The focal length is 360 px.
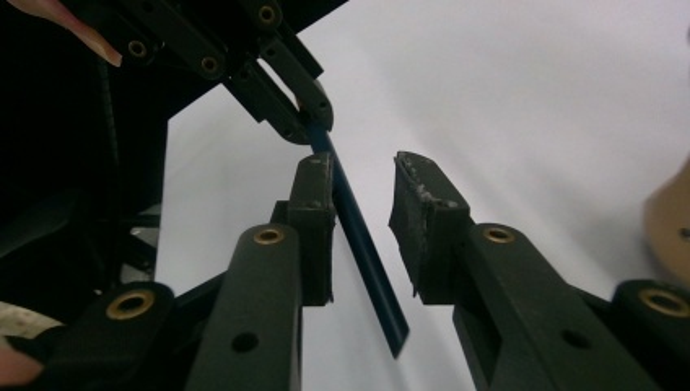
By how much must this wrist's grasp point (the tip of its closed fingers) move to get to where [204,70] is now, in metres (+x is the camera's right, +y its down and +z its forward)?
(-0.057, -0.049, 0.008)

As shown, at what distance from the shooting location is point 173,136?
1.435 ft

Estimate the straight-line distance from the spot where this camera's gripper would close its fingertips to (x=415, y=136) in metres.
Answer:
0.145

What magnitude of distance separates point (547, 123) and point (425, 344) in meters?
0.140

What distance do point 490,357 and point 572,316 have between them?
19 millimetres

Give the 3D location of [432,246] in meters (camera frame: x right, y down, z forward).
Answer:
(0.019, 0.011, 0.077)

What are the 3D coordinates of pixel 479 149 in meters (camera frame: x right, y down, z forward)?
(0.081, -0.028, 0.212)

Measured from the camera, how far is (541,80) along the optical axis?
22.1 cm

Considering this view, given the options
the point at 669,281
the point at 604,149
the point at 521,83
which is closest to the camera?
the point at 669,281

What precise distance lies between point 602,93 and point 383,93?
0.484 ft

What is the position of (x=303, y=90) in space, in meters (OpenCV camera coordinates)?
(-0.015, -0.039, 0.130)

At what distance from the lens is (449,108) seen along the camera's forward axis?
0.799ft

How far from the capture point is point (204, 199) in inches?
12.65

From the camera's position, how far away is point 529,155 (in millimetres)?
194

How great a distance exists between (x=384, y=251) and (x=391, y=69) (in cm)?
17.3

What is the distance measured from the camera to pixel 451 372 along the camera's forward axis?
0.151m

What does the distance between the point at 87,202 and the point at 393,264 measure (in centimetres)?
25.1

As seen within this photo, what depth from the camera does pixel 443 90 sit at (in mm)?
257

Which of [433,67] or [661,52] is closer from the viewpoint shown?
[661,52]

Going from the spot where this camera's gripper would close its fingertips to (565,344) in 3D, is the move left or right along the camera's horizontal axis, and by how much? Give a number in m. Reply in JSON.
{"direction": "right", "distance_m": 0.021}

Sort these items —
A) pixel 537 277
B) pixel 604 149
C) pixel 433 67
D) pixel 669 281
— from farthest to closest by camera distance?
pixel 433 67, pixel 604 149, pixel 669 281, pixel 537 277

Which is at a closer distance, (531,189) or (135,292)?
(135,292)

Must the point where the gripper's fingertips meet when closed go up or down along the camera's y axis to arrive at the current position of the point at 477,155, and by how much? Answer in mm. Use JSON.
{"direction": "up", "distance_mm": 30}

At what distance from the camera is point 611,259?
0.485 ft

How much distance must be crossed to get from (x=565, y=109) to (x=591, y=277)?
10.1 centimetres

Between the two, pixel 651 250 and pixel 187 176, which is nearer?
pixel 651 250

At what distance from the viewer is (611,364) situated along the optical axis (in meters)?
0.045
